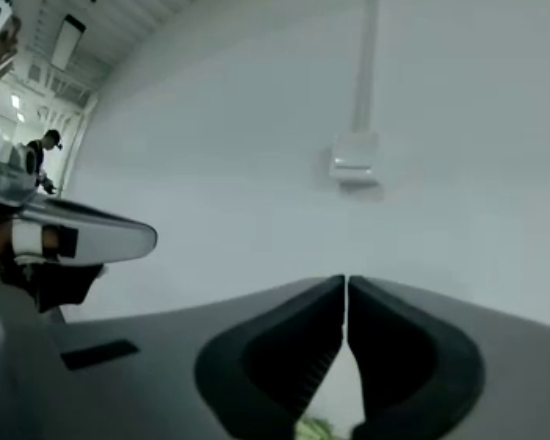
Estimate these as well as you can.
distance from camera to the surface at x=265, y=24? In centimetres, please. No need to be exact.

66 cm.

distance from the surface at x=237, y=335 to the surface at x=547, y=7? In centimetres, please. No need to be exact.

72 cm.

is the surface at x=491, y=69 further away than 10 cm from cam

Yes.

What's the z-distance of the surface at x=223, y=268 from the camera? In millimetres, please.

593 mm.

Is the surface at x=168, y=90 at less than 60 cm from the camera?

No.

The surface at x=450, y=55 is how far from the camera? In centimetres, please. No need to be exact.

29 cm.

